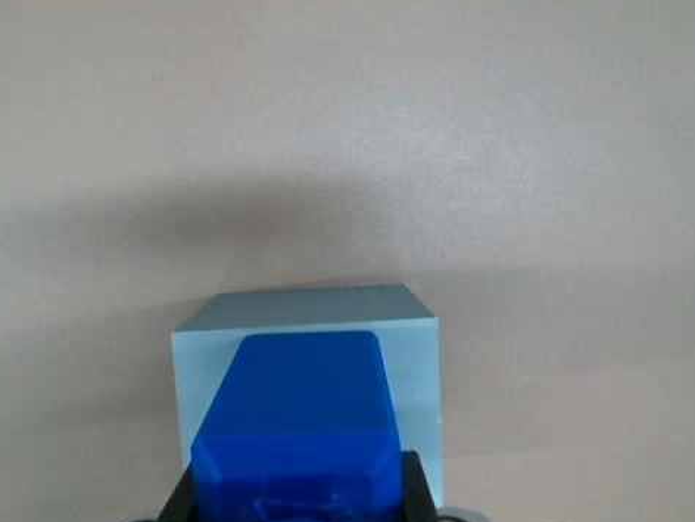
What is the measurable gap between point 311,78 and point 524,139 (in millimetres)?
108

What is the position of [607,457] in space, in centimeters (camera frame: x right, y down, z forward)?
(13.5, 10.3, 29.2)

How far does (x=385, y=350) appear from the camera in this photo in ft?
0.665

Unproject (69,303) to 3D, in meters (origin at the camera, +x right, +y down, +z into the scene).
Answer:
(-0.134, 0.020, 0.272)

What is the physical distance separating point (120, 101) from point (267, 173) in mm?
76

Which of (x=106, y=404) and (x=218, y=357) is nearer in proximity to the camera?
(x=218, y=357)

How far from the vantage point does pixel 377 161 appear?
27.5 cm

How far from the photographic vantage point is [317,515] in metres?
0.119

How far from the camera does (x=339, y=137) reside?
274mm

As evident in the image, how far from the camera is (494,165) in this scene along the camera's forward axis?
279mm

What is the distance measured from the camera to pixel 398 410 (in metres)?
0.204

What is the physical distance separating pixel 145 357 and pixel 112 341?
0.017 metres

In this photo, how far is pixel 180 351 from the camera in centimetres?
19.6

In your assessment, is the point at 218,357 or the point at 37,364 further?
the point at 37,364

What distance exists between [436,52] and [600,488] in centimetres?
23.8

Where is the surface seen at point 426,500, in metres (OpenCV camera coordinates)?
(0.017, 0.051, 0.119)

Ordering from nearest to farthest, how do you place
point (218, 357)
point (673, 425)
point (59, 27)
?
point (218, 357) → point (59, 27) → point (673, 425)

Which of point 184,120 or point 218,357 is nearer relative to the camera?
point 218,357

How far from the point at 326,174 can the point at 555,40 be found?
0.129m

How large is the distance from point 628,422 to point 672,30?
0.650ft

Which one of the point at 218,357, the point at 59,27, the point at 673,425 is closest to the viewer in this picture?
the point at 218,357

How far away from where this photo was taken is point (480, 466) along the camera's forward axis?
11.37 inches

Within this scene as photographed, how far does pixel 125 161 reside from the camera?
0.269m
